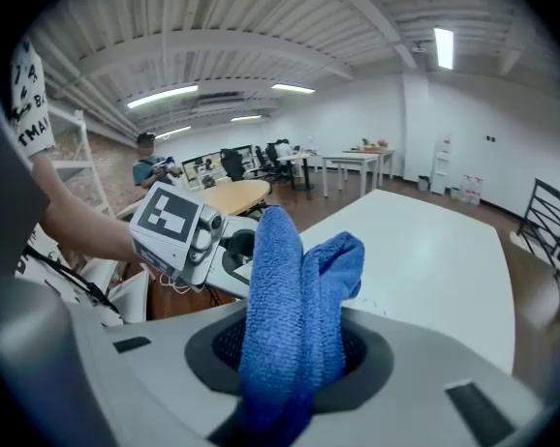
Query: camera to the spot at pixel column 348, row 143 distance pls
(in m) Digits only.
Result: 3.345
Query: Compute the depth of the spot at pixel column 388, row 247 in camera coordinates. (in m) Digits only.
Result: 0.319
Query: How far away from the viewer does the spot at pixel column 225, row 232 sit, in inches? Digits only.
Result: 7.5
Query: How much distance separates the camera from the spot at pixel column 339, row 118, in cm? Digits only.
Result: 318.4
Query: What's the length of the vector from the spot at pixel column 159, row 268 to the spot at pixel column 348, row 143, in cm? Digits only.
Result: 432.7
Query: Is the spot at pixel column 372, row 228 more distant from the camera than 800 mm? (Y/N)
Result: N
